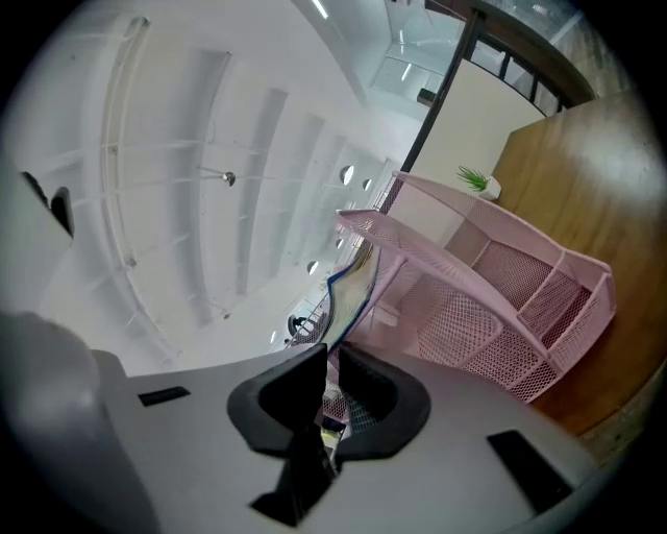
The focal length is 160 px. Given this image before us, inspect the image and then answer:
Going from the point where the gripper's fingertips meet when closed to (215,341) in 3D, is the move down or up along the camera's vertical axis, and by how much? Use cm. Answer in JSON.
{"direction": "down", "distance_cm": 208.1}

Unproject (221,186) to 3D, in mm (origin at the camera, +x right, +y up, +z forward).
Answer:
(-1945, 1386, 2280)

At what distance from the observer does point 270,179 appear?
3119mm

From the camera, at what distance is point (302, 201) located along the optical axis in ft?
13.962

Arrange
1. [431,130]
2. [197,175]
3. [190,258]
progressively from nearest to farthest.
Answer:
[431,130]
[197,175]
[190,258]

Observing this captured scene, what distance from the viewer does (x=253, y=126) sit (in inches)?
81.54

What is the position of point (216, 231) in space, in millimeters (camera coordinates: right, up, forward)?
(-2271, 662, 2663)

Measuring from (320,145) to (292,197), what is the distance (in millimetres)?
1541

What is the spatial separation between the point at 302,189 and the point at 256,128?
1955mm

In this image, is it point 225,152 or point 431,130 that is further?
point 225,152

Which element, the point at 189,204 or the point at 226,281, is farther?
the point at 226,281

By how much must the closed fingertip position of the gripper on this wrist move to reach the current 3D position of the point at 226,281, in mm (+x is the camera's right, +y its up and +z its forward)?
(-2620, -359, 3404)

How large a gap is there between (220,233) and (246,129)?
6.579 ft

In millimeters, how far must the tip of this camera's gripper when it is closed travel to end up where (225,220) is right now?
3521

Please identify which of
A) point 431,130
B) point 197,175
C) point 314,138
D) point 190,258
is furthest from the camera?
point 314,138

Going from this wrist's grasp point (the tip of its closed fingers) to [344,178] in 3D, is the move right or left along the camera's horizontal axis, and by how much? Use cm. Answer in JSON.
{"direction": "right", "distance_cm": 32.0}

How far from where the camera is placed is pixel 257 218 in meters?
3.476

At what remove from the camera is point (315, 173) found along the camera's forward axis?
3934mm

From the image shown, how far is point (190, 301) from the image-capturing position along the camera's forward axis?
8.953ft

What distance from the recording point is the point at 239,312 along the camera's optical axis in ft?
13.241

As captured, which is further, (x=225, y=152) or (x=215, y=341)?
(x=215, y=341)

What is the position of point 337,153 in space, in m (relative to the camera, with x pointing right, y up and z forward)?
(0.157, 3.169, 3.960)

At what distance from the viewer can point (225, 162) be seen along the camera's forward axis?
80.64 inches

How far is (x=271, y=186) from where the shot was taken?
3.245 metres

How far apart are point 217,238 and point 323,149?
132.06 inches

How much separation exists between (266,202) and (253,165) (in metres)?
0.953

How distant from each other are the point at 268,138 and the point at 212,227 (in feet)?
6.717
